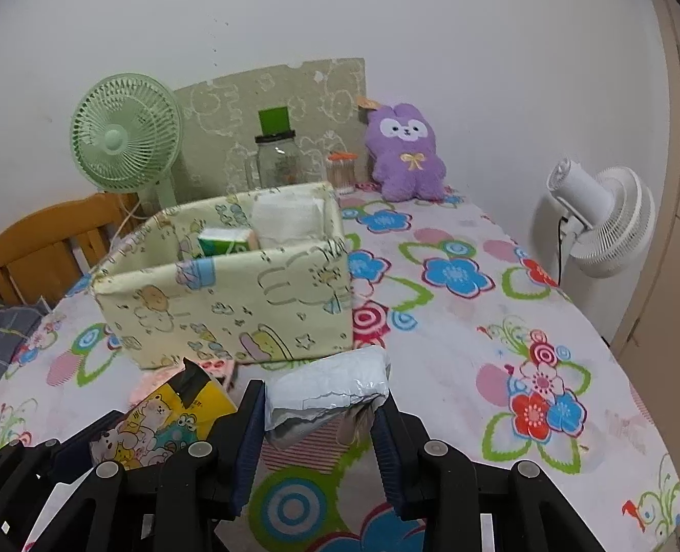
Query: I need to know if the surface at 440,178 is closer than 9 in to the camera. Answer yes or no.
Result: No.
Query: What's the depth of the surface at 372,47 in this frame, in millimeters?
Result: About 527 mm.
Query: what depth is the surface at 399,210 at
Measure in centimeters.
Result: About 50.9 cm.
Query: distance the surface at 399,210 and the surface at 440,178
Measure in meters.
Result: About 0.116 m.
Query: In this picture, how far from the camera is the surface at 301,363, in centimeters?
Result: About 24.0 cm.
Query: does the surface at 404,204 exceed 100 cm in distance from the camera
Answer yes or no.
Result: No.
